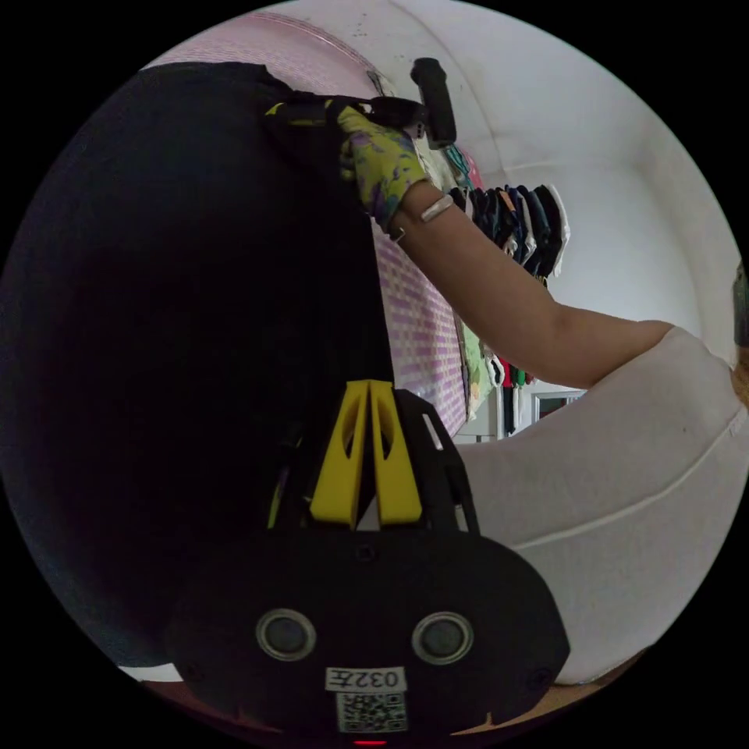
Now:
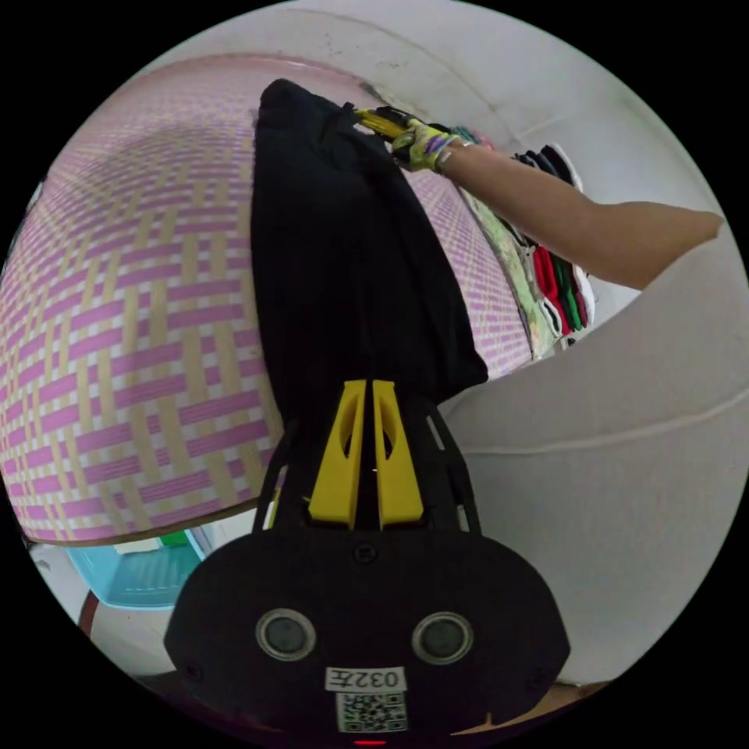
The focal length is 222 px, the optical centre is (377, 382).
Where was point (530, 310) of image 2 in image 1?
[475, 368]
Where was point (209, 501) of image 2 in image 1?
out of view
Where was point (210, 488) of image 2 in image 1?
out of view
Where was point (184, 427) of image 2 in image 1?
out of view
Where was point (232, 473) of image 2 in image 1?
out of view
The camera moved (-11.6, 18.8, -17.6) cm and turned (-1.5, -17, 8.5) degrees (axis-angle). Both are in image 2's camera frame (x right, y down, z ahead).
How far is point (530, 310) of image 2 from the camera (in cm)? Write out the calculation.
Match in image 1: (475, 368)
Lens distortion: too large to triangulate
Depth ≈ 87.7 cm
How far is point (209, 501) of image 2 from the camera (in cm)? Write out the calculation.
Match in image 1: out of view, so can't triangulate
Depth ≈ 16.4 cm
